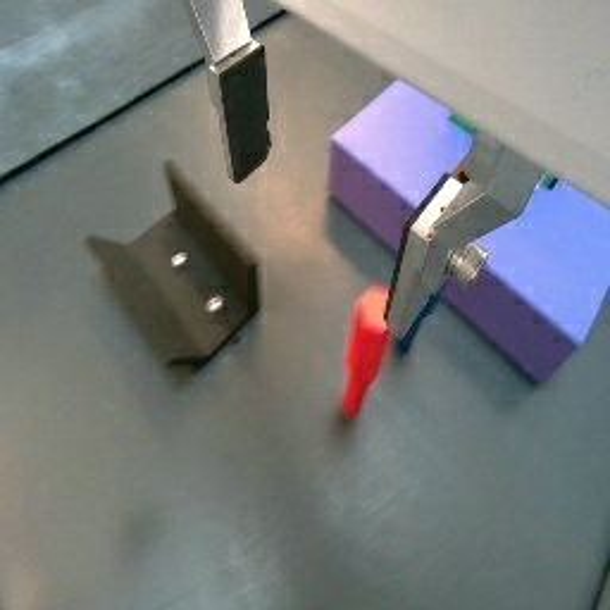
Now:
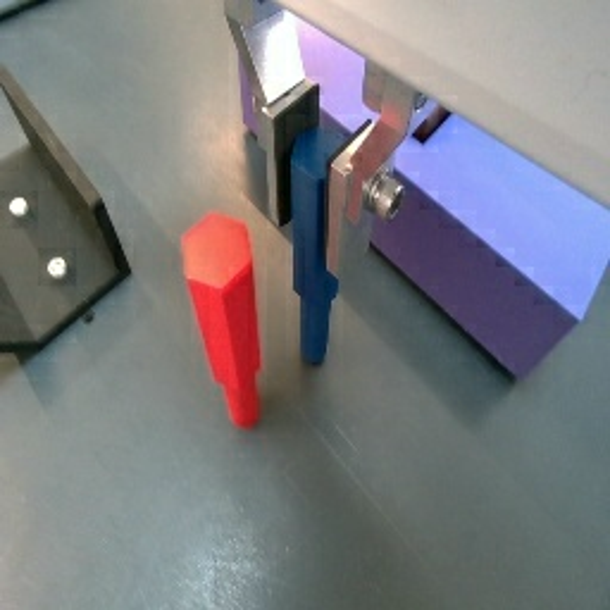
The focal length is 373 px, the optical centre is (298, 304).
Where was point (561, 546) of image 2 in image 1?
[568, 494]
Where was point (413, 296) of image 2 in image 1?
[461, 324]
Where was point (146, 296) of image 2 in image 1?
[273, 324]
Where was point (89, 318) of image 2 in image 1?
[236, 339]
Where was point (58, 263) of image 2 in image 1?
[214, 301]
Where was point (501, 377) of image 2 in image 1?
[526, 382]
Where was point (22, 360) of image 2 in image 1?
[194, 369]
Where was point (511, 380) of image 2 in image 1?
[532, 383]
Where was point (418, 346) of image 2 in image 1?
[466, 360]
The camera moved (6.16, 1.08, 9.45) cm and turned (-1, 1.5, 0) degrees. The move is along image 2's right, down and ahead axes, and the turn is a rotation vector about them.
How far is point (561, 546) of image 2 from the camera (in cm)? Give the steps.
In image 1: (568, 494)
Lens distortion: small, but non-square pixels can throw off triangulation
Depth by eye ≈ 17.4 cm
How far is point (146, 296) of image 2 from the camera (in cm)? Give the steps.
In image 1: (273, 324)
Lens distortion: small
Without the rotation = (273, 324) rotated by (1, -1.5, 0) degrees = (263, 318)
Parallax in x = 263 - 146 = 117 px
Pixels from centre = 263 - 298 = -35 px
Depth = (focal length × move right - pixels from centre × move ahead) / parallax = (373 × 6.16 - (-35) × 9.45) / 117 = (2297.68 - (-330.75)) / 117 = 2628.43 / 117 = 22.5 cm
